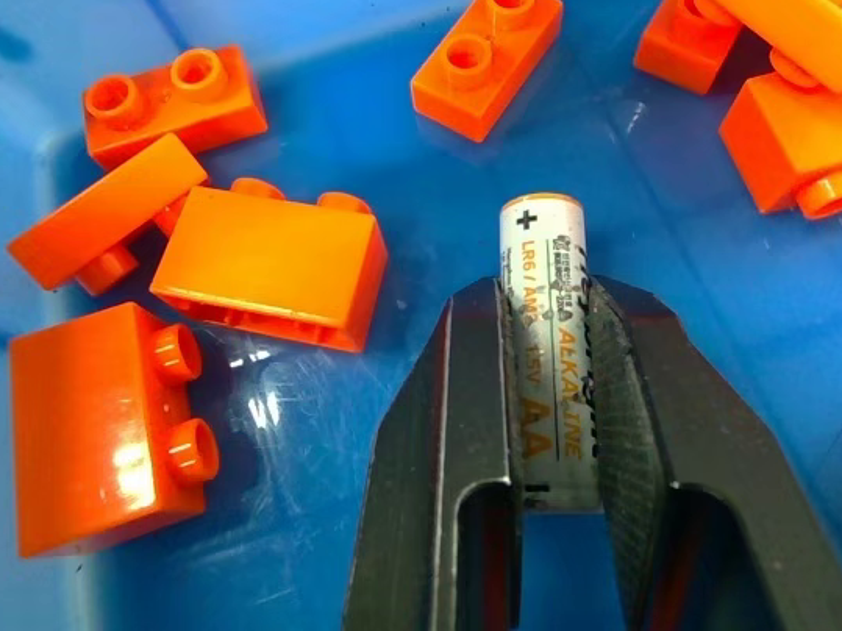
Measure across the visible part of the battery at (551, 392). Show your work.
Real size ≈ 4.9 cm
Edges: (538, 193), (559, 513)
Size in pixels = √((559 - 538)² + (513 - 193)²) = 321 px
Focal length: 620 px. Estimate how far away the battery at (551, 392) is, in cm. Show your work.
Distance from the camera = focal length · real size / size in pixels = 620 · 4.9 / 321 = 9.5 cm
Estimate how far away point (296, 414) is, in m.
0.111
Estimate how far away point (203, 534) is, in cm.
10.4
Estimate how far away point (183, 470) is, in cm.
9.7
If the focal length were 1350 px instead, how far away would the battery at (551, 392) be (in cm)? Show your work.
Distance from the camera = focal length · real size / size in pixels = 1350 · 4.9 / 321 = 20.6 cm
